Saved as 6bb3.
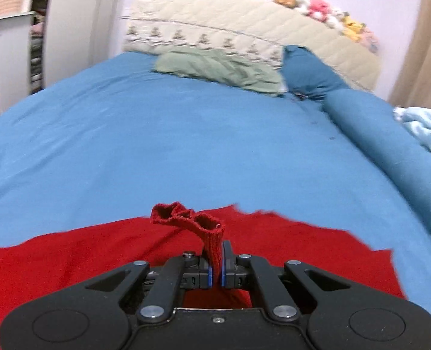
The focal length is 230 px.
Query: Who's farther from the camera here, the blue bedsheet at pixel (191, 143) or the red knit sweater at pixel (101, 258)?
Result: The blue bedsheet.
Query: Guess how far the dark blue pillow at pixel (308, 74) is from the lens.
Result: About 116 cm.
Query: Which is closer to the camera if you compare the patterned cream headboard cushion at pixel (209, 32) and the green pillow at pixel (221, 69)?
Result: The green pillow.
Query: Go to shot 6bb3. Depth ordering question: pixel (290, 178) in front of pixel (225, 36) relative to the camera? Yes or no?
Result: Yes.
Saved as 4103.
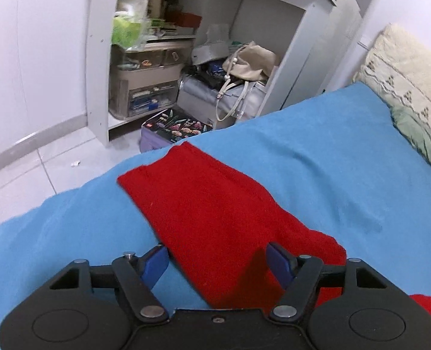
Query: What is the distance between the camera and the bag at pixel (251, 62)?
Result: About 67 cm.
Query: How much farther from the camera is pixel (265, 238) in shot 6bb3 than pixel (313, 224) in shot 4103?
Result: 8 cm.
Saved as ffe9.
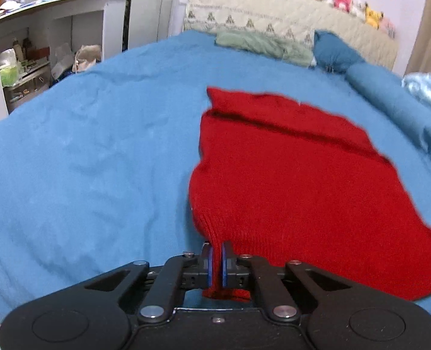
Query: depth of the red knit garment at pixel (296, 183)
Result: About 30 cm.
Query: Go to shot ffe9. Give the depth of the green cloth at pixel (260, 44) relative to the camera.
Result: About 119 cm.
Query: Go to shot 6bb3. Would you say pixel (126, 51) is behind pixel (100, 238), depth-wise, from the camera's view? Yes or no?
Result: Yes.
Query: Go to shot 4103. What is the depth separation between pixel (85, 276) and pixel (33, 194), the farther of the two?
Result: About 50 cm.
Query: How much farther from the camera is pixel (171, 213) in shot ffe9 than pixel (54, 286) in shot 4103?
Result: 16 cm.
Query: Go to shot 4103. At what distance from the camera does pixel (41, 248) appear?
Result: About 11 cm.
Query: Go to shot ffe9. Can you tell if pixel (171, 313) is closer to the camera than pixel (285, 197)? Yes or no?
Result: Yes.
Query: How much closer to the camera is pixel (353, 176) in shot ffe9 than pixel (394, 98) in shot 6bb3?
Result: 68 cm.
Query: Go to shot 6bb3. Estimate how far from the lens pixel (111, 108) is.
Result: About 50 cm.
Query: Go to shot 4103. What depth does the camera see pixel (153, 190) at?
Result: About 17 cm.
